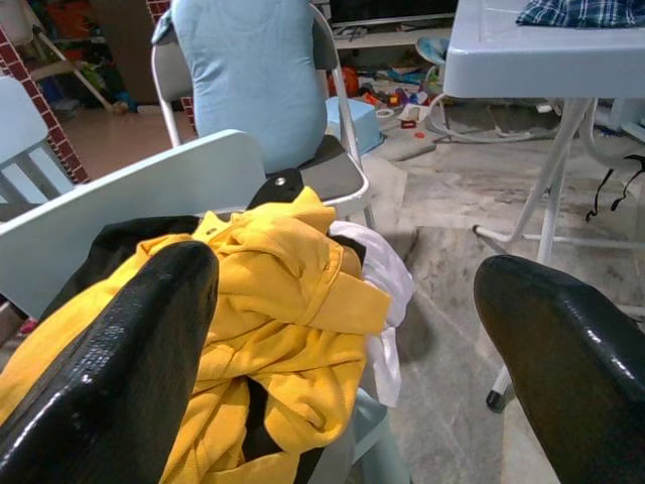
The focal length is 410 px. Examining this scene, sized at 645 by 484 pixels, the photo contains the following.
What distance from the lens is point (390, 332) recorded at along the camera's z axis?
35.7cm

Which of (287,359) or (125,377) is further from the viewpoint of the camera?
(287,359)

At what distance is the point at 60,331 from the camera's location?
328 mm

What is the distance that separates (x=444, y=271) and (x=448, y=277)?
0.03 metres

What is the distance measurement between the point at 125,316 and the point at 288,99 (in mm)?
893

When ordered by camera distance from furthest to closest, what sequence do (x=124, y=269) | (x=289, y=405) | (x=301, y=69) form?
(x=301, y=69)
(x=124, y=269)
(x=289, y=405)

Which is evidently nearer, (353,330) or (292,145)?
(353,330)

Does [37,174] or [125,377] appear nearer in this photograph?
[125,377]

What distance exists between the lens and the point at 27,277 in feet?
1.52

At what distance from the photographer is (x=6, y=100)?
1.08 meters

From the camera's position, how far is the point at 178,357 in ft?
0.26

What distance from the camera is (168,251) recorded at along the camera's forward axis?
0.09 m

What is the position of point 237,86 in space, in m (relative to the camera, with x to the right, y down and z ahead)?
(-0.197, -0.332, 0.881)

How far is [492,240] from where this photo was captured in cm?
125.1

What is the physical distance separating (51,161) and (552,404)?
1.44 meters

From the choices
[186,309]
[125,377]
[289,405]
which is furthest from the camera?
[289,405]

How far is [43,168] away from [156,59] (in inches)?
22.00

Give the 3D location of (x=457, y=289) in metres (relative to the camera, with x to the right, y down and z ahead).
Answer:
(0.356, 0.136, 1.149)

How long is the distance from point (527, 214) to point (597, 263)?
0.39 metres

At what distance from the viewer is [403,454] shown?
0.84 meters

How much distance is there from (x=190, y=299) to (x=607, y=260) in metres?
1.34

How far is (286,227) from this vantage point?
0.30m

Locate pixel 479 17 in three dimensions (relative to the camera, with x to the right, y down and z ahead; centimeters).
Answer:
(18.2, -27.2, 50.1)
